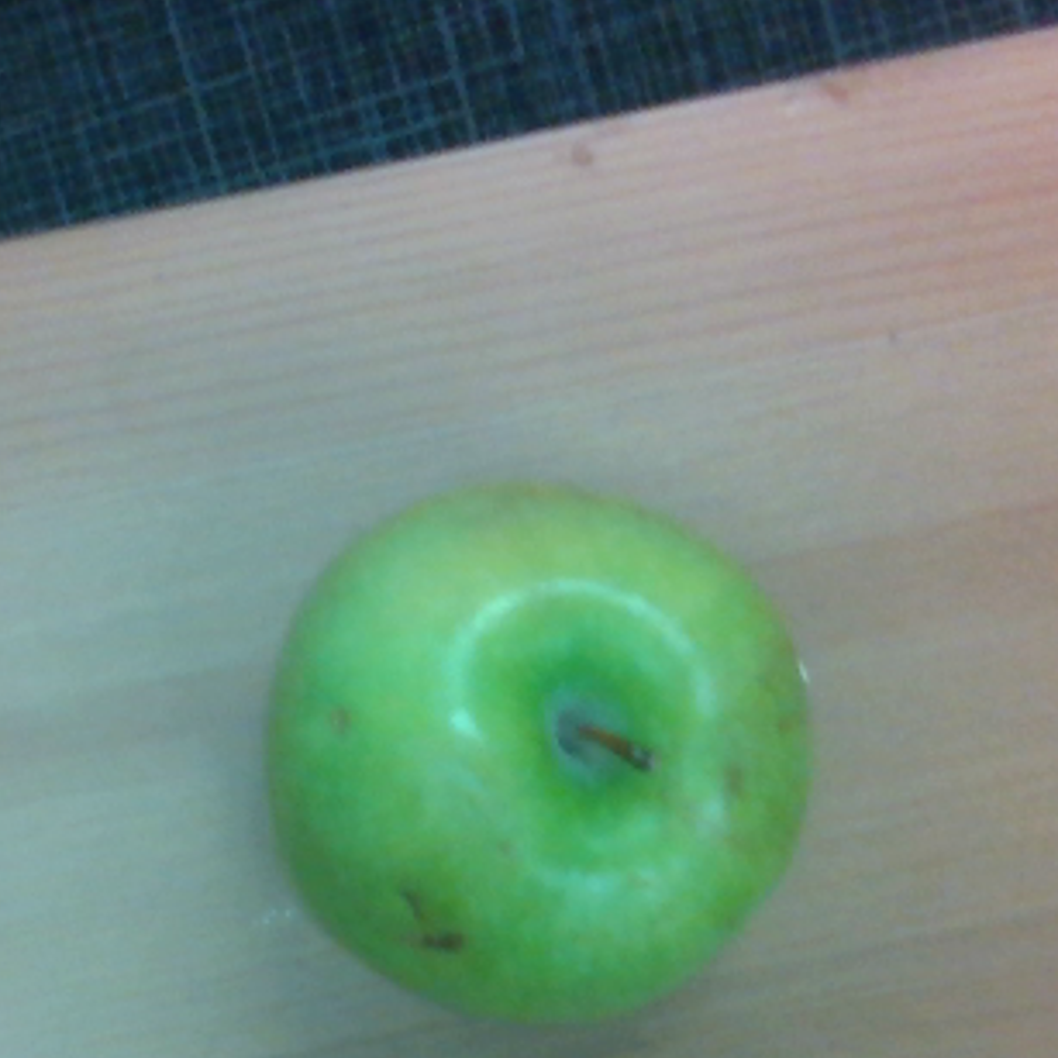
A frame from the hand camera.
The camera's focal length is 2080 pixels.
the depth at the apple?
(A) 25.9 centimetres (B) 14.3 centimetres
A

What does the apple measure across?
(A) 7.0 centimetres (B) 3.7 centimetres
A

